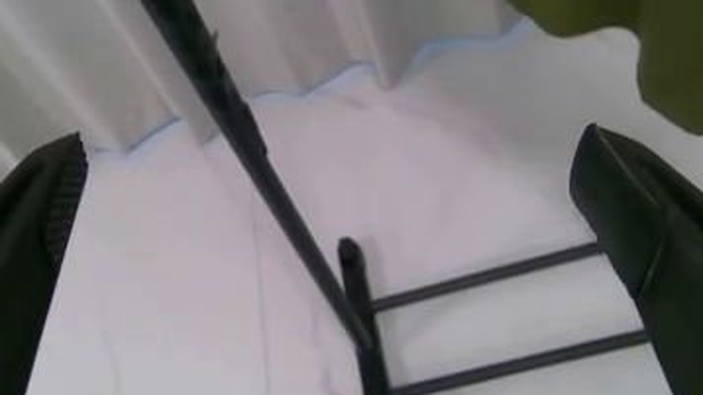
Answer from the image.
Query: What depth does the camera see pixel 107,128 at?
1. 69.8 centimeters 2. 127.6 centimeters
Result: 2
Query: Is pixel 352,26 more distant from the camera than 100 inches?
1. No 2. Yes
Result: 1
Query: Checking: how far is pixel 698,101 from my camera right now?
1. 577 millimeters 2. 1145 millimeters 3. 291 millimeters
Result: 1
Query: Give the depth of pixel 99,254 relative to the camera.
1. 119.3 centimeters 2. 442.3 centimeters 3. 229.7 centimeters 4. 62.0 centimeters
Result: 1
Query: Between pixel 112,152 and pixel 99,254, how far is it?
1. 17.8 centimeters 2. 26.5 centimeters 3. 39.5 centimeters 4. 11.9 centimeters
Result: 2
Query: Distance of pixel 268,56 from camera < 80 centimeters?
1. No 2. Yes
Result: 1
